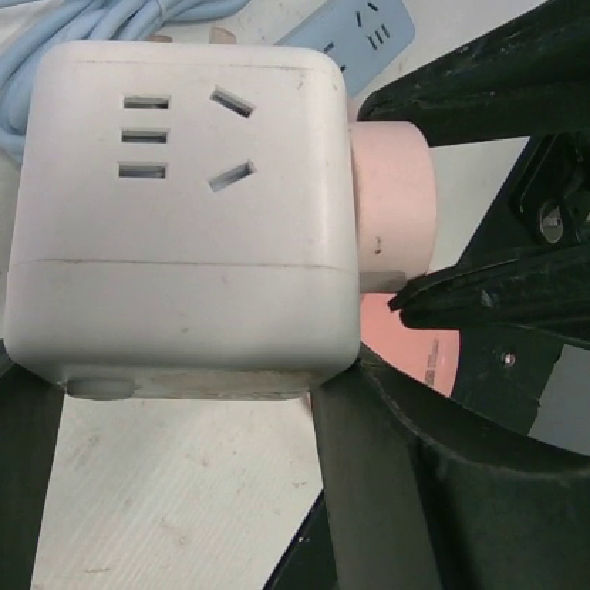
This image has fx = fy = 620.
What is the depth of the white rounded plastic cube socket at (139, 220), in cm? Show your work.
Physical size: about 5.4 cm
Endpoints: (15, 218), (354, 226)
Size in the image = sqrt((354 - 15)^2 + (226 - 218)^2) = 339 px
Depth = focal length * physical size / size in the image = 620 * 5.4 / 339 = 9.9 cm
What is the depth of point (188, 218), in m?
0.096
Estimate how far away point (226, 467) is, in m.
0.303
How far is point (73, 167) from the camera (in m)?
0.098
